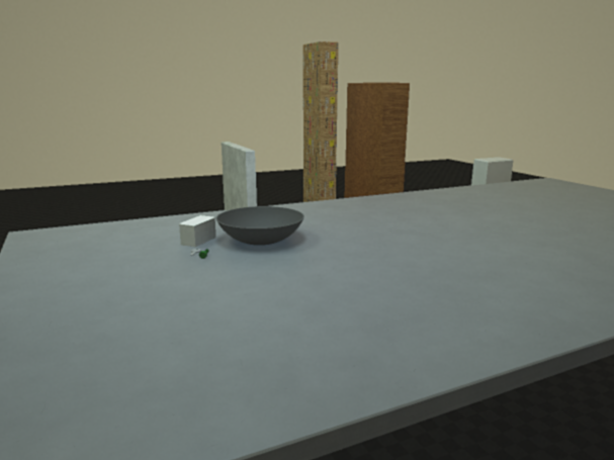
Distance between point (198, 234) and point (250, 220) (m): 0.146
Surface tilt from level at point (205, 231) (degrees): 90
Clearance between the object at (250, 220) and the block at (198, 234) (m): 0.008
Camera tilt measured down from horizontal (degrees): 16
